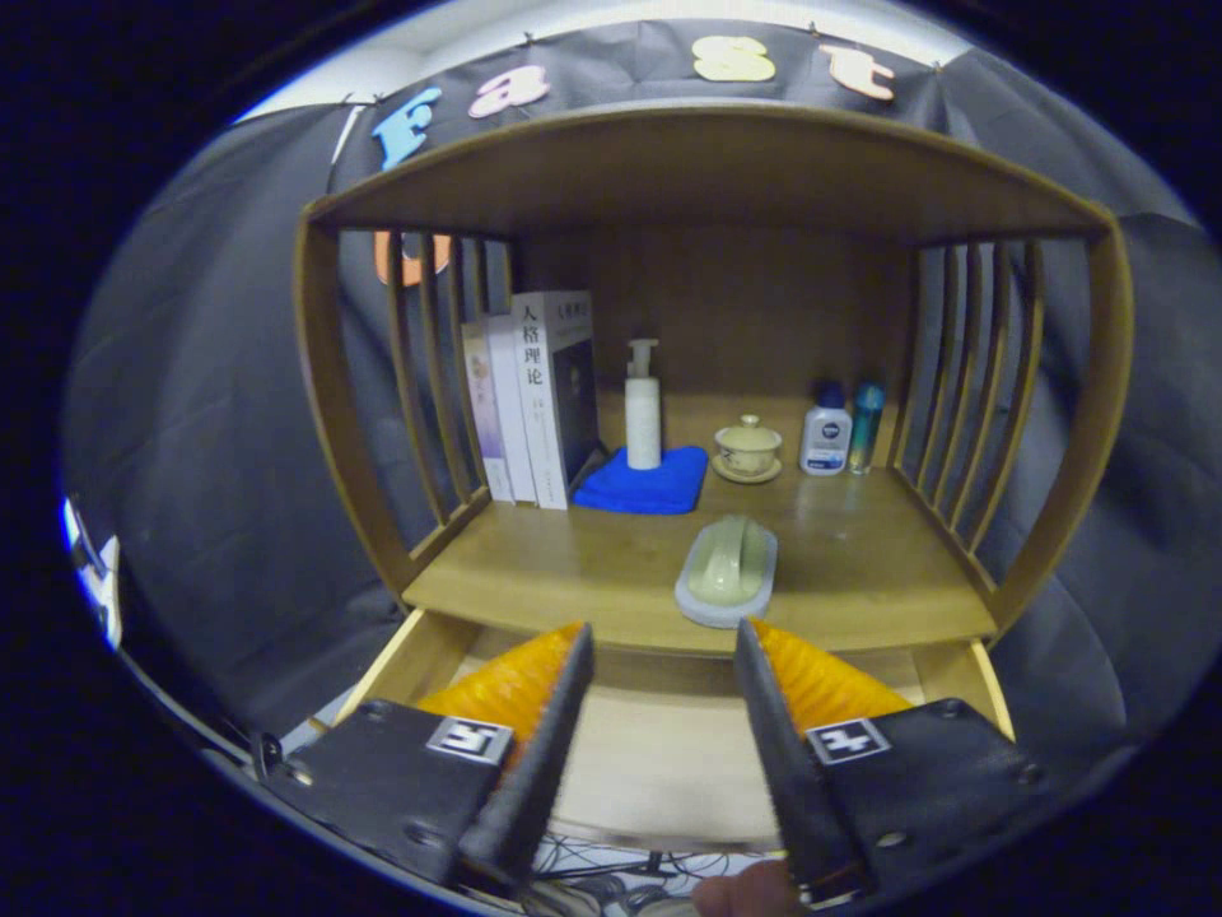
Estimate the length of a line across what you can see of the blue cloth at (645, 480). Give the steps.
Actual span ≈ 13.6 cm
Edges: (584, 480), (702, 480)
Apparent span = 702 − 584 = 118 px
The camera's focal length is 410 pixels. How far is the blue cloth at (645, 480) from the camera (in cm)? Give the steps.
Distance from the camera = focal length × actual span ÷ apparent span = 410 × 13.6 ÷ 118 = 47.3 cm
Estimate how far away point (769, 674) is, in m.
0.100
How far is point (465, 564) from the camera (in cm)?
35.0
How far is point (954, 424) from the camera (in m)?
0.357
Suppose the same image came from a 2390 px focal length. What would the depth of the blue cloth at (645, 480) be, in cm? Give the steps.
Distance from the camera = focal length × actual span ÷ apparent span = 2390 × 13.6 ÷ 118 = 275.5 cm
